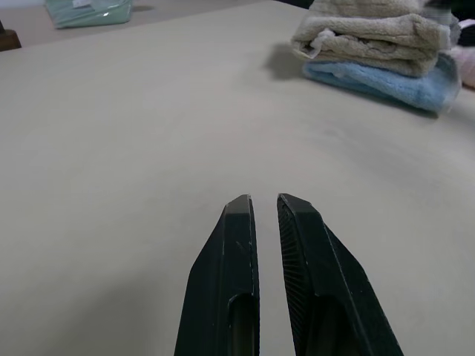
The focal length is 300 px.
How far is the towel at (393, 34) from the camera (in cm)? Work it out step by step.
True size ≈ 15.2 cm
Edge pixels: (303, 20), (450, 43)
Size in pixels = √((450 - 303)² + (43 - 20)²) = 149 px
Distance from the camera = focal length × true size / size in pixels = 300 × 15.2 / 149 = 30.6 cm
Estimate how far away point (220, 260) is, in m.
0.065
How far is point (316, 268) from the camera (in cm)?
6.4
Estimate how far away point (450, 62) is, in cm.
33.0
